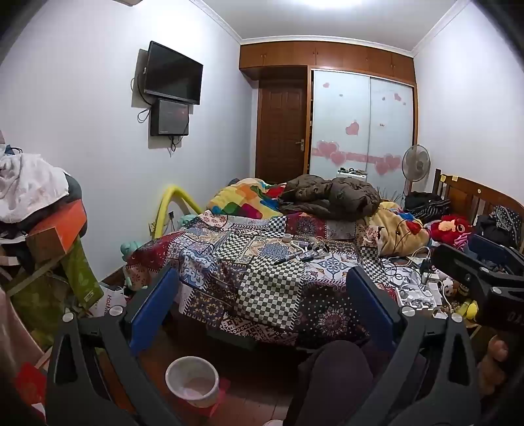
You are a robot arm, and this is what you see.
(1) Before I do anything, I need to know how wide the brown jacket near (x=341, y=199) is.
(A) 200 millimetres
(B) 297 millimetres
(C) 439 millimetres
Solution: (A) 200 millimetres
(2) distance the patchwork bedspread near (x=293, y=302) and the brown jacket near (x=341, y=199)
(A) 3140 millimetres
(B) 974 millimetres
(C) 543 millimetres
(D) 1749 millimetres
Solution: (C) 543 millimetres
